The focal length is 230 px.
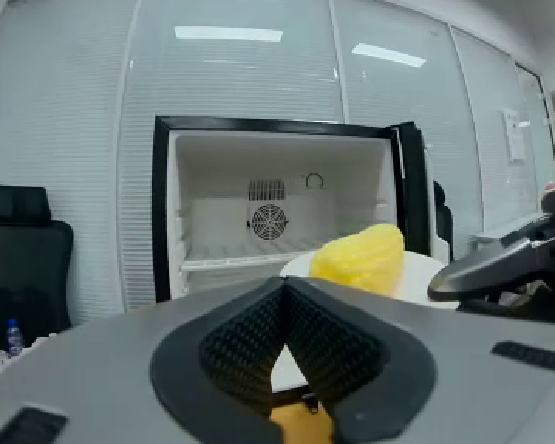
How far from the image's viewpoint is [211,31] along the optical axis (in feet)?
2.797

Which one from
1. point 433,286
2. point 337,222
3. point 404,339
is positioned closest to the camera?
point 404,339

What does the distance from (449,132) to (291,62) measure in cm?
108.6

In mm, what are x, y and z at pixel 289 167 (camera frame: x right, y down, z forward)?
(29, -125, 529)

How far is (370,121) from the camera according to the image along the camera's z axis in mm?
1061

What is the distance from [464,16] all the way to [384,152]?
7.791 ft

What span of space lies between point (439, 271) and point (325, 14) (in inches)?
56.71

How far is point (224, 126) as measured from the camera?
11.60 inches

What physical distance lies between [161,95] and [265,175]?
720 mm

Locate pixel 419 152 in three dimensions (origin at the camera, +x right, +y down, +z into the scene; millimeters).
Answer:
(240, -108, 340)

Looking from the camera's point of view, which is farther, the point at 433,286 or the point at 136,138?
the point at 136,138

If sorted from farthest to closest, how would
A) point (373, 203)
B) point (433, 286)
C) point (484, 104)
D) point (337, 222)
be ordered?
point (484, 104), point (337, 222), point (373, 203), point (433, 286)

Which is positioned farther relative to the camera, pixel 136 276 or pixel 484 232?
pixel 484 232

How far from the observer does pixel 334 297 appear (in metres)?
0.096

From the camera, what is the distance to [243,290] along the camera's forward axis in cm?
10.5

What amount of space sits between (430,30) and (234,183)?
1862 millimetres

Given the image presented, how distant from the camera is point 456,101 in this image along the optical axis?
1198 millimetres

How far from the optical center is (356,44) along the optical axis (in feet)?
3.313

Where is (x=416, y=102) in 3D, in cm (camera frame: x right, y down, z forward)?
(83.3, -66.9, 112.2)

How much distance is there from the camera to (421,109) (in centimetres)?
113.2

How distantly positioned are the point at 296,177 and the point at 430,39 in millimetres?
1656

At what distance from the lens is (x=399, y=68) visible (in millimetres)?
1082

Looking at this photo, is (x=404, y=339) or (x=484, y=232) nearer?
(x=404, y=339)
